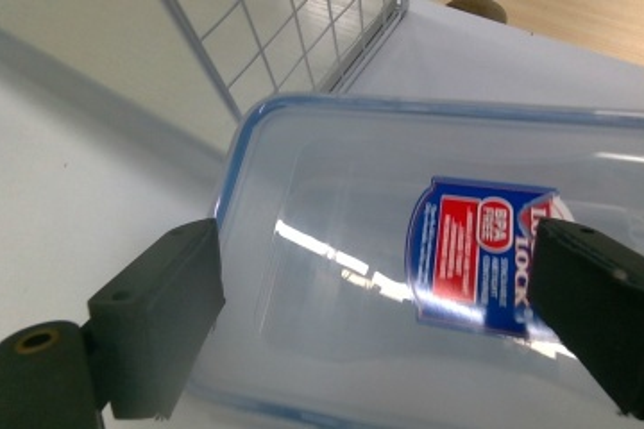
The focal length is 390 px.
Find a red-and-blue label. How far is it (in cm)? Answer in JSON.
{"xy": [474, 218], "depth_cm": 12.3}
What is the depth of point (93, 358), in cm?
6.3
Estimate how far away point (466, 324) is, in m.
0.115
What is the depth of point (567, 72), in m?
0.233
